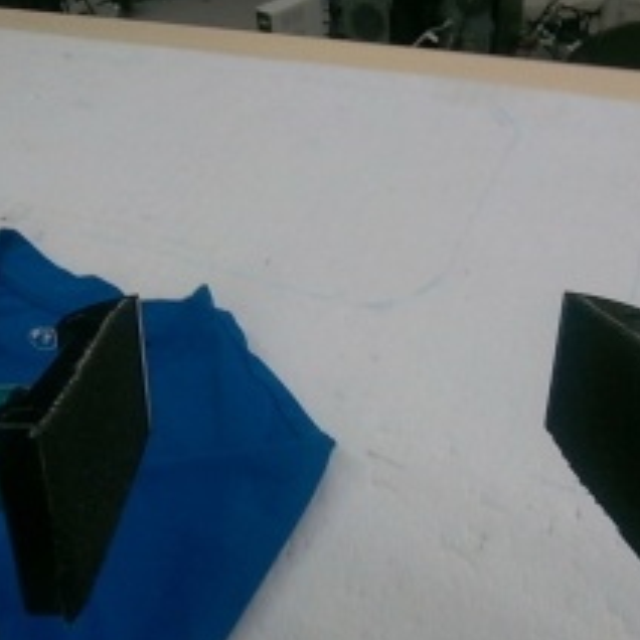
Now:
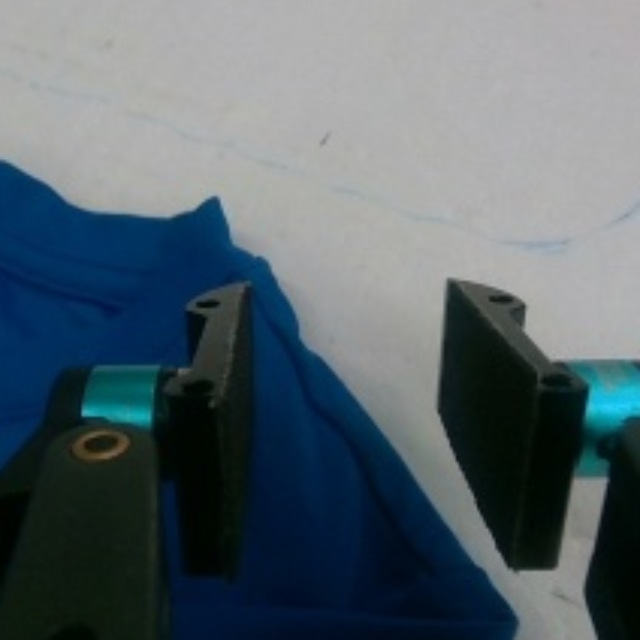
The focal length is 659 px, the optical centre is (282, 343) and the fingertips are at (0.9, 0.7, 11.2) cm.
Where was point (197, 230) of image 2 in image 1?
[196, 303]
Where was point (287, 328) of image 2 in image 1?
[241, 342]
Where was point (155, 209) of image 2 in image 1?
[175, 295]
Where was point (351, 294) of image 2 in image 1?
[277, 332]
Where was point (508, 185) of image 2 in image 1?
[364, 279]
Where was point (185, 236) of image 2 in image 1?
[190, 306]
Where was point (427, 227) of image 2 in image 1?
[319, 300]
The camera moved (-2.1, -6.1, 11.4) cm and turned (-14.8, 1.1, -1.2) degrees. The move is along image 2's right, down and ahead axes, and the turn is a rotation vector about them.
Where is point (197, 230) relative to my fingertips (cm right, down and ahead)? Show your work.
Same point in image 1: (196, 303)
Lens distortion: small
Corrected for the turn = (196, 303) rotated by (14.8, -1.1, 1.2) degrees = (181, 123)
Parallax in y = 123 - 230 = -107 px
Pixels from centre = 123 - 343 = -220 px
Depth = (focal length * move down - pixels from centre * move ahead) / parallax = (659 * (-6.1) - (-220) * 11.4) / (-107) = (-4019.9 - (-2508)) / (-107) = -1511.9 / (-107) = 14.1 cm
Right of the camera = (x - centre x) * depth / focal length = (197 - 282) * 14.1 / 659 = -1.8 cm
Down from the camera = (y - centre y) * depth / focal length = (230 - 343) * 14.1 / 659 = -2.4 cm
From the fingertips = (right, down, depth) - fingertips = (-1.8, -2.4, 14.1) - (0.9, 0.7, 11.2) = (-2.7, -3.1, 2.9) cm
Between the fingers? no
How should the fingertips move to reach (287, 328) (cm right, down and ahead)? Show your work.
Same point in image 1: (241, 342)
Lens distortion: small
Corrected for the turn = (241, 342) rotated by (14.8, -1.1, 1.2) degrees = (228, 167)
Parallax in y = 167 - 328 = -161 px
Pixels from centre = 167 - 343 = -176 px
Depth = (focal length * move down - pixels from centre * move ahead) / parallax = (659 * (-6.1) - (-176) * 11.4) / (-161) = (-4019.9 - (-2006.4)) / (-161) = -2013.5 / (-161) = 12.5 cm
Right of the camera = (x - centre x) * depth / focal length = (287 - 282) * 12.5 / 659 = 0.1 cm
Down from the camera = (y - centre y) * depth / focal length = (328 - 343) * 12.5 / 659 = -0.3 cm
From the fingertips = (right, down, depth) - fingertips = (0.1, -0.3, 12.5) - (0.9, 0.7, 11.2) = (-0.8, -1.0, 1.3) cm
Between the fingers? maybe
